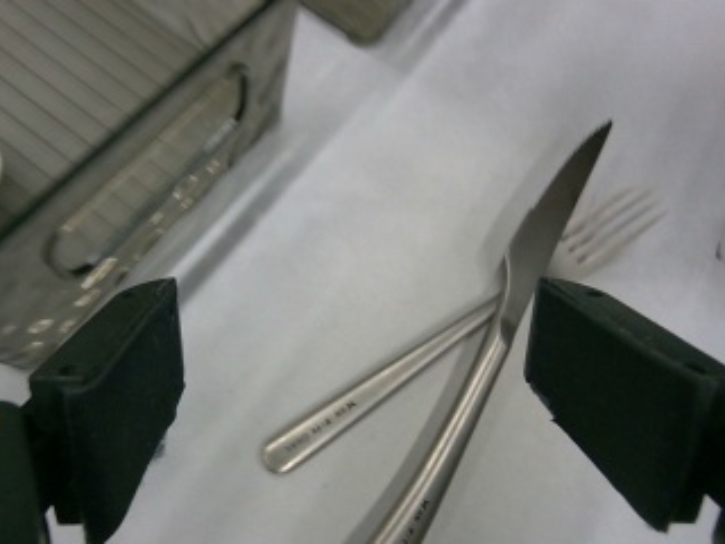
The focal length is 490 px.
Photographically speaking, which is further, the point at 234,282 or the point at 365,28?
the point at 365,28

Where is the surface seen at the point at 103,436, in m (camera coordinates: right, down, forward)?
(-0.035, 0.022, 0.063)

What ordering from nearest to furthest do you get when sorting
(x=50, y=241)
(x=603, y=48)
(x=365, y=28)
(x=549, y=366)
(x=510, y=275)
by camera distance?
(x=549, y=366)
(x=50, y=241)
(x=510, y=275)
(x=365, y=28)
(x=603, y=48)

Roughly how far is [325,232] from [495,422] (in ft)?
0.33

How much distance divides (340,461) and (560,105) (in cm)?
20.6

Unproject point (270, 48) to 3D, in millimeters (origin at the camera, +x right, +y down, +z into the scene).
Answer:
(-31, -74, 161)

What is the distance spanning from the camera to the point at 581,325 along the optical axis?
8.4cm

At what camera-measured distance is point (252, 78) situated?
16.3cm

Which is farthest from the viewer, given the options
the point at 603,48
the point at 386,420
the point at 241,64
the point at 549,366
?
the point at 603,48

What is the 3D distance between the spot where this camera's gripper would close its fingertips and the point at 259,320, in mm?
84

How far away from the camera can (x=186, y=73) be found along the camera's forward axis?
0.13 meters

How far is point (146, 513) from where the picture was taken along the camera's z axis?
157 mm

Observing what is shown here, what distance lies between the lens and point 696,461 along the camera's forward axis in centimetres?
6.8

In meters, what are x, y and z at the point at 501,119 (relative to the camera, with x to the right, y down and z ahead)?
(0.068, -0.075, 0.249)

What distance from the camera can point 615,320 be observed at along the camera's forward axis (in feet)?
0.26

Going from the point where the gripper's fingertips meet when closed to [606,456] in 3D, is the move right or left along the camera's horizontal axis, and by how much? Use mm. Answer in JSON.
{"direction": "right", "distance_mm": 39}

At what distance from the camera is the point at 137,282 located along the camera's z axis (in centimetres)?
18.1

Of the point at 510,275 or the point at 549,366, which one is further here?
the point at 510,275

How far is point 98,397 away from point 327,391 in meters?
0.13

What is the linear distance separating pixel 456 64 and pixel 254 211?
13.3cm

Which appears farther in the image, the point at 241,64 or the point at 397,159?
the point at 397,159

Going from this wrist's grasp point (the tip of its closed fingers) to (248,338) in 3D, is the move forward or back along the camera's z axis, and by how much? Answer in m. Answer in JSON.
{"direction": "forward", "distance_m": 0.070}

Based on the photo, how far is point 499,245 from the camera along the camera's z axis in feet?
0.74

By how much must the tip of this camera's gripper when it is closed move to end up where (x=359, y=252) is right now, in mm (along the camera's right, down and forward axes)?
(-1, -16, 93)

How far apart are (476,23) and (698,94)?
0.13 meters

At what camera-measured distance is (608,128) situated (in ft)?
0.83

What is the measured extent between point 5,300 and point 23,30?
151 mm
